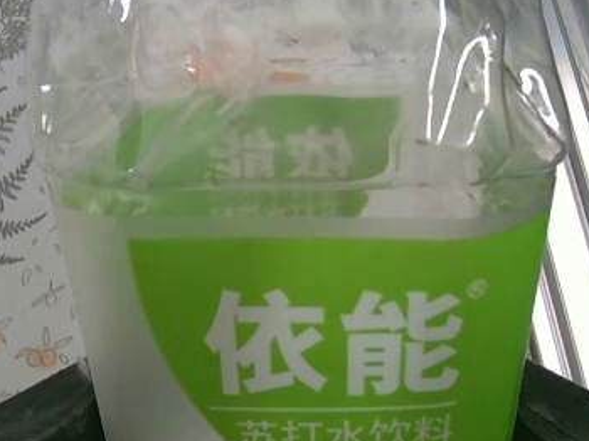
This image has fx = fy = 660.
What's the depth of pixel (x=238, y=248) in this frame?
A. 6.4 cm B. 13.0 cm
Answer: A. 6.4 cm
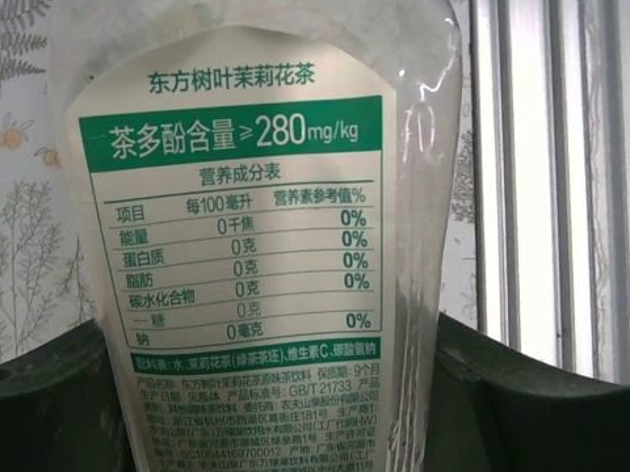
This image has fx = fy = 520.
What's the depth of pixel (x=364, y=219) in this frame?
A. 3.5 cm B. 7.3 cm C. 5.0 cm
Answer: B. 7.3 cm
